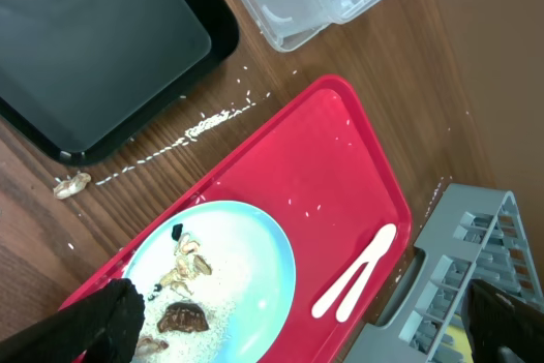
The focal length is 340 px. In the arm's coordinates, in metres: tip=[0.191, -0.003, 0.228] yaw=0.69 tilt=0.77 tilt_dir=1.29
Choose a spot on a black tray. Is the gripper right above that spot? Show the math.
Black tray: at (209, 6)
Spot straight below the gripper: (123, 203)
Gap right in the picture ~ 0.068 m
Gap up in the picture ~ 0.176 m
Picture right, in the arm's axes = (cos(yaw), sin(yaw)) = (cos(0.69), sin(0.69)) = (0.771, 0.637)
Picture up, in the arm's axes = (-sin(yaw), cos(yaw)) = (-0.637, 0.771)
Move = gap right * picture right + gap up * picture up = 0.068 * (0.771, 0.637) + 0.176 * (-0.637, 0.771) = (-0.060, 0.179) m
New position = tip + move = (0.191, -0.003) + (-0.060, 0.179) = (0.131, 0.176) m
Length of the move = sqrt((-0.060)**2 + 0.179**2) = 0.189 m
Lined up (within 0.02 m)? 0.189 >= 0.02, so no
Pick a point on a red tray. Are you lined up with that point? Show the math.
Red tray: at (307, 171)
Spot straight below the gripper: (123, 203)
Gap right in the picture ~ 0.202 m
Gap up in the picture ~ 0.025 m
Picture right, in the arm's axes = (cos(yaw), sin(yaw)) = (cos(0.69), sin(0.69)) = (0.771, 0.637)
Picture up, in the arm's axes = (-sin(yaw), cos(yaw)) = (-0.637, 0.771)
Move = gap right * picture right + gap up * picture up = 0.202 * (0.771, 0.637) + 0.025 * (-0.637, 0.771) = (0.140, 0.148) m
New position = tip + move = (0.191, -0.003) + (0.140, 0.148) = (0.331, 0.145) m
Length of the move = sqrt(0.140**2 + 0.148**2) = 0.204 m
Lined up (within 0.02 m)? 0.204 >= 0.02, so no
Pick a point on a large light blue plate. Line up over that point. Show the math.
Large light blue plate: at (232, 223)
Spot straight below the gripper: (123, 203)
Gap right in the picture ~ 0.098 m
Gap up in the picture ~ -0.026 m
Picture right, in the arm's axes = (cos(yaw), sin(yaw)) = (cos(0.69), sin(0.69)) = (0.771, 0.637)
Picture up, in the arm's axes = (-sin(yaw), cos(yaw)) = (-0.637, 0.771)
Move = gap right * picture right + gap up * picture up = 0.098 * (0.771, 0.637) + (-0.026) * (-0.637, 0.771) = (0.092, 0.042) m
New position = tip + move = (0.191, -0.003) + (0.092, 0.042) = (0.283, 0.039) m
Length of the move = sqrt(0.092**2 + 0.042**2) = 0.101 m
Already lined up (within 0.02 m)? 0.101 >= 0.02, so no
